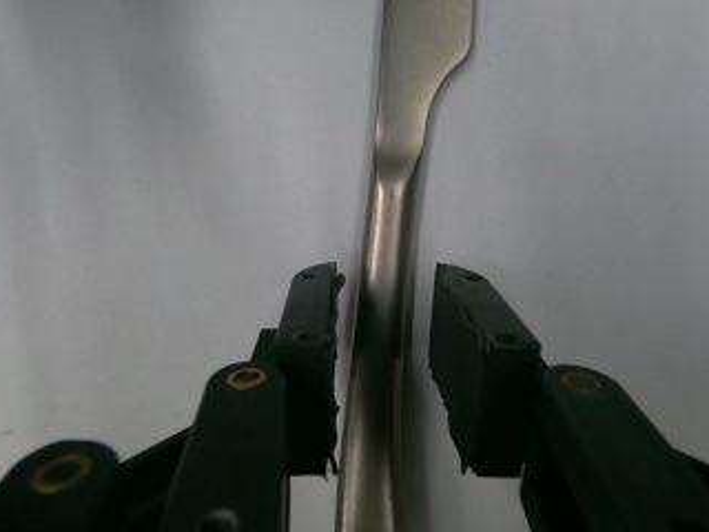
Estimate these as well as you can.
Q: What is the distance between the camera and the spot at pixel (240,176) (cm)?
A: 11.5 cm
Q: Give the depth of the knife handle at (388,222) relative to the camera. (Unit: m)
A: 0.106 m
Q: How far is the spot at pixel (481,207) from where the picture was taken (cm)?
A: 11.5 cm
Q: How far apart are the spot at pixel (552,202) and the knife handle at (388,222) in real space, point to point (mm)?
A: 40 mm
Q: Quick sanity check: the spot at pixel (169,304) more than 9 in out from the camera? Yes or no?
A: no
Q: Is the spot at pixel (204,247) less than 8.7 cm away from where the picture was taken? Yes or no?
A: no
